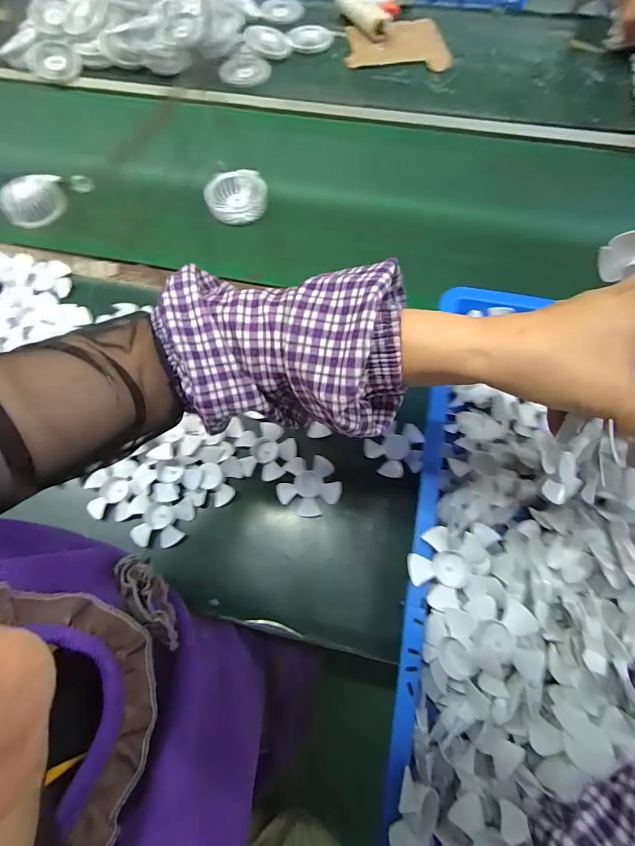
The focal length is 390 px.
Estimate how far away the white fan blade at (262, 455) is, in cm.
47.1
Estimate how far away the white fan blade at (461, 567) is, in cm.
35.4
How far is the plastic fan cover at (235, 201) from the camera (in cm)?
62.6
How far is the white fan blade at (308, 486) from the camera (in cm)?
45.9
